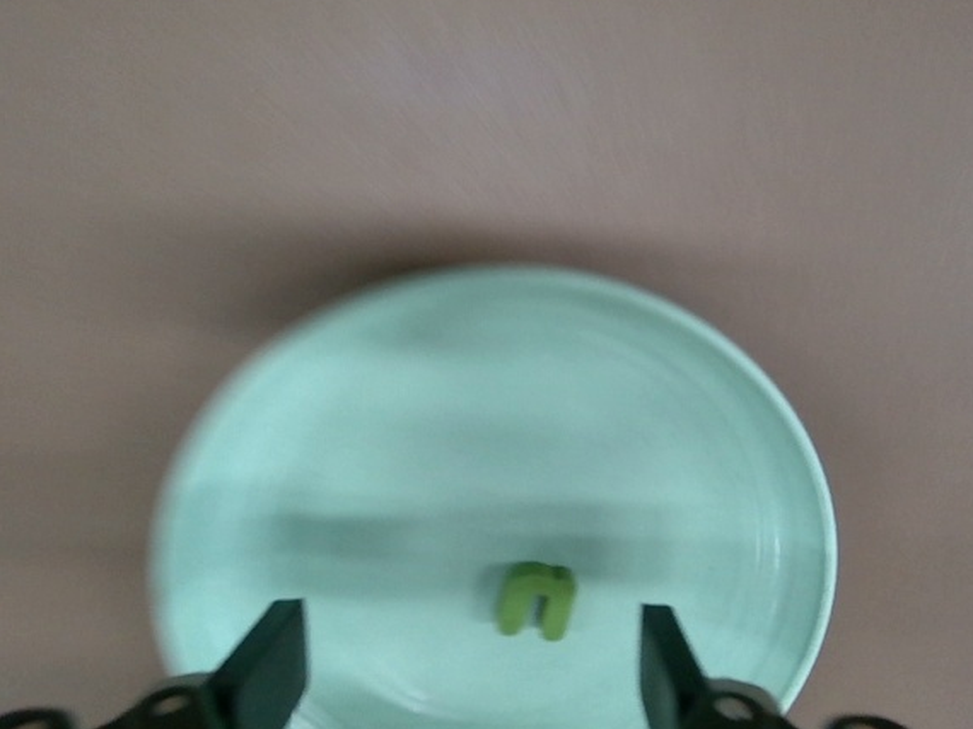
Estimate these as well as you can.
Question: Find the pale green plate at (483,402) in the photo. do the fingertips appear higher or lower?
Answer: lower

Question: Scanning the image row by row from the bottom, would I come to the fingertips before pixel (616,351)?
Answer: yes

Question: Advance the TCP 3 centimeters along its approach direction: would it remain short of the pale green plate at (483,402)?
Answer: yes

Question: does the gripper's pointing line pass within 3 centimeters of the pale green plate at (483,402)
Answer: no

